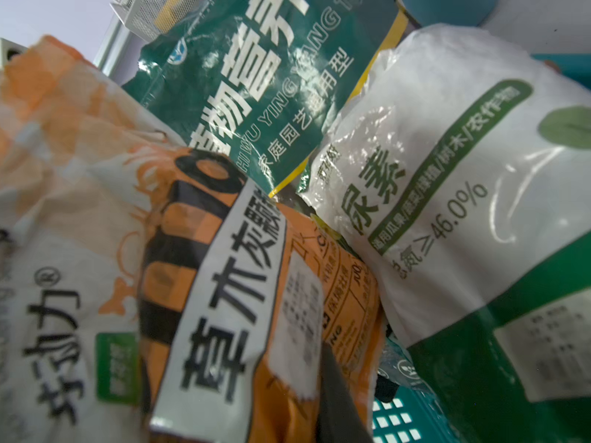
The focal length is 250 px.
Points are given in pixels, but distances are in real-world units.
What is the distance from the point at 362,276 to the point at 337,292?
0.081ft

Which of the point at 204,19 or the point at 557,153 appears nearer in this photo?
the point at 557,153

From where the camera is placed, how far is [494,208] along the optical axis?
86 millimetres

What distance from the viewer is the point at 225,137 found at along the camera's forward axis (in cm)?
19.6

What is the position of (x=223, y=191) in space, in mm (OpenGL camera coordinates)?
(-23, 9, -81)

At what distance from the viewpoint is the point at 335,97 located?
155 mm

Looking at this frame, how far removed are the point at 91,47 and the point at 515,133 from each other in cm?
65.7

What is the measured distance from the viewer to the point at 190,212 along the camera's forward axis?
0.225ft

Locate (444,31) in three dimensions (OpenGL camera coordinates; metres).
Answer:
(0.072, 0.085, -0.118)

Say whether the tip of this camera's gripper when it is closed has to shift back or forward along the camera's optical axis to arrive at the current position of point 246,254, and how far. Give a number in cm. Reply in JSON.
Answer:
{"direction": "back", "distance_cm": 2.4}

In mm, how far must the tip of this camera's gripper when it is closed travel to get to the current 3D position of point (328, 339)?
14

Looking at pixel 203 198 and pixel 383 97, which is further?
pixel 383 97

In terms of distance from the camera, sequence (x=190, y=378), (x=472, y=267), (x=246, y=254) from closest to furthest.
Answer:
(x=190, y=378) → (x=246, y=254) → (x=472, y=267)

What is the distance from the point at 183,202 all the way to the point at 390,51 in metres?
0.128

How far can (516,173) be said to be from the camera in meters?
0.080

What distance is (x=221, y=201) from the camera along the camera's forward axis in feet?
0.254

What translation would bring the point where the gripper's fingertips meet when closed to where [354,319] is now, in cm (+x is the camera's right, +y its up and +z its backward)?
(2.5, 0.9, -1.3)

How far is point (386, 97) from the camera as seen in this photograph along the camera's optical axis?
0.122m

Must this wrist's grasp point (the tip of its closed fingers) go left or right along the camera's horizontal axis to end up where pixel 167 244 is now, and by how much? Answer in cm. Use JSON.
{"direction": "left", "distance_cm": 3.3}

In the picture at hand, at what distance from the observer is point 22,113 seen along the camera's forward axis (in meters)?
0.063

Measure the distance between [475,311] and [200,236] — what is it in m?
0.106

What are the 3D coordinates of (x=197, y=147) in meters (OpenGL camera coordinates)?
(-0.081, 0.057, -0.203)

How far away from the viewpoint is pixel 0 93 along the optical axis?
0.061 m

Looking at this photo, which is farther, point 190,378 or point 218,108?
point 218,108

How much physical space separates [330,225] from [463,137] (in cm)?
9.0

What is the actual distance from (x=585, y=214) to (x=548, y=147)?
0.066 ft

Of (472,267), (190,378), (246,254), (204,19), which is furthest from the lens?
(204,19)
